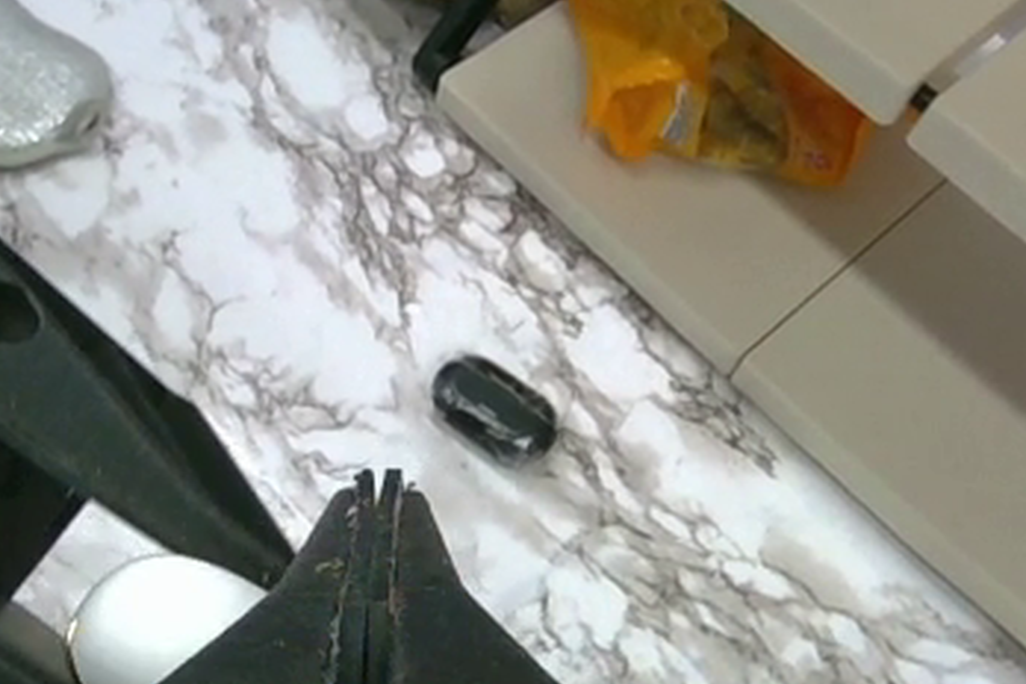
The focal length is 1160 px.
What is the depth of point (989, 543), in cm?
54.2
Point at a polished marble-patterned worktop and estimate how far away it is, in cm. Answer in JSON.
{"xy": [275, 145], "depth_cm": 66.0}
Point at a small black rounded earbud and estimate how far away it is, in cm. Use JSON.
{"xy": [496, 411], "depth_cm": 56.6}
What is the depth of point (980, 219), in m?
0.633
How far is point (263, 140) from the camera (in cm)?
66.2
